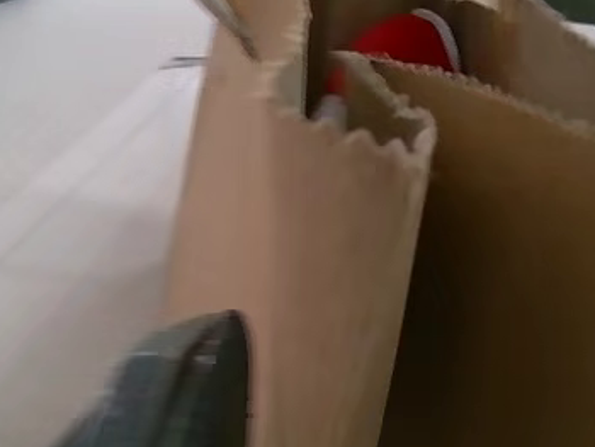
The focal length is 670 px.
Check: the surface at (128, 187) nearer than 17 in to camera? Yes
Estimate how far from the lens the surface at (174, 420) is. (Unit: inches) Roughly 2.5 in
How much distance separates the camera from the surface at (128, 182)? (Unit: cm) Roughly 33.6 cm
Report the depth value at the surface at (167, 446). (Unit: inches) Roughly 2.4 in
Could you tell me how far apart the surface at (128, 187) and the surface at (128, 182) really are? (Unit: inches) Roughly 0.2 in
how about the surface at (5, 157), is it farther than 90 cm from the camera No
